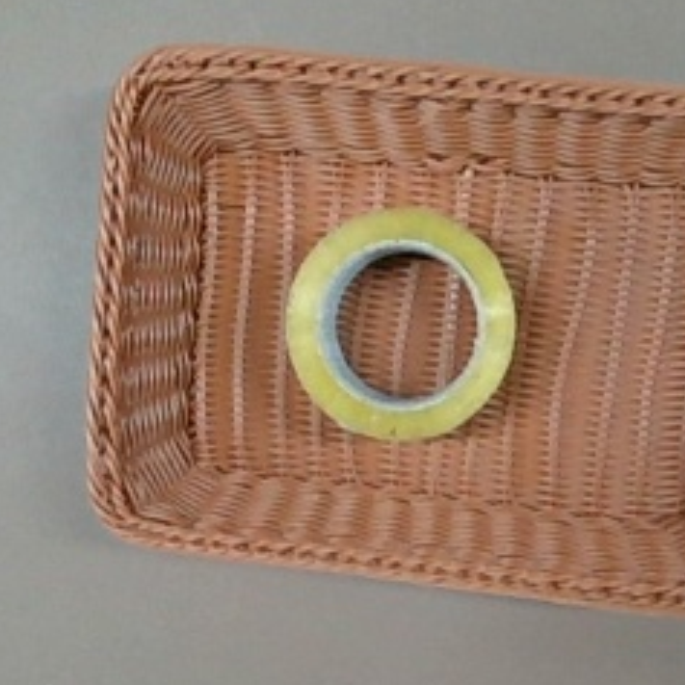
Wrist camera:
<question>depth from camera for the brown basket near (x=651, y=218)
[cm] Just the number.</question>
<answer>57.9</answer>
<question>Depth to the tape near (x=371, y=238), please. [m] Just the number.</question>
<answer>0.549</answer>
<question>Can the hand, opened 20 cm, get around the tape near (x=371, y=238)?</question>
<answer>yes</answer>
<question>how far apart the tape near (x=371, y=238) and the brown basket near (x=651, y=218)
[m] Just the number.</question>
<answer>0.148</answer>
